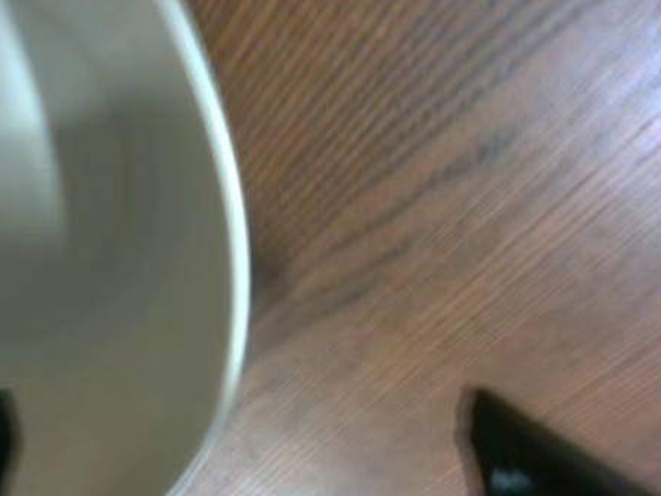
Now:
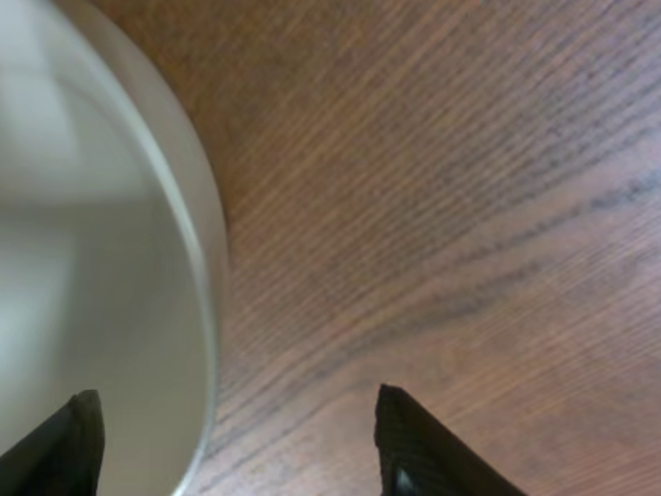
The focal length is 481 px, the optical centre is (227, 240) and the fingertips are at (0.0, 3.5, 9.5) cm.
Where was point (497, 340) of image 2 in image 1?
[389, 320]
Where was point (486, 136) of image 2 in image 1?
[330, 118]
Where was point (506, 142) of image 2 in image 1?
[351, 120]
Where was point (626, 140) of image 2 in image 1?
[462, 105]
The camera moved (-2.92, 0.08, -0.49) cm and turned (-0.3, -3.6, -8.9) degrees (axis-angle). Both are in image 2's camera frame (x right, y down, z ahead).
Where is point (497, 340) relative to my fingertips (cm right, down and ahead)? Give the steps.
Match in image 1: (389, 320)
Lens distortion: small
Corrected for the turn = (389, 320) rotated by (0.3, 3.6, 8.9) degrees = (409, 346)
Shift in x = 409 - 497 = -88 px
Pixels from centre = 409 - 227 = 182 px
Depth = (focal length × move right - pixels from centre × move ahead) / shift = (481 × (-2.92) - 182 × (-0.49)) / (-88) = (-1404.52 - (-89.18)) / (-88) = -1315.34 / (-88) = 14.9 cm
Right of the camera = (x - centre x) × depth / focal length = (497 - 227) × 14.9 / 481 = 8.4 cm
Down from the camera = (y - centre y) × depth / focal length = (340 - 240) × 14.9 / 481 = 3.1 cm
Offset = (right, down, depth) - fingertips = (8.4, 3.1, 14.9) - (0.0, 3.5, 9.5) = (8.4, -0.4, 5.4) cm
Between the fingers? no
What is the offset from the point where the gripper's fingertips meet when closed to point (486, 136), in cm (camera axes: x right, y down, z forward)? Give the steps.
Match in image 1: (330, 118)
Lens distortion: small
Corrected for the turn = (330, 118) rotated by (0.3, 3.6, 8.9) degrees = (380, 133)
Shift in x = 380 - 486 = -106 px
Pixels from centre = 380 - 227 = 153 px
Depth = (focal length × move right - pixels from centre × move ahead) / shift = (481 × (-2.92) - 153 × (-0.49)) / (-106) = (-1404.52 - (-74.97)) / (-106) = -1329.55 / (-106) = 12.5 cm
Right of the camera = (x - centre x) × depth / focal length = (486 - 227) × 12.5 / 481 = 6.7 cm
Down from the camera = (y - centre y) × depth / focal length = (136 - 240) × 12.5 / 481 = -2.7 cm
Offset = (right, down, depth) - fingertips = (6.7, -2.7, 12.5) - (0.0, 3.5, 9.5) = (6.7, -6.2, 3.0) cm
Between the fingers? no
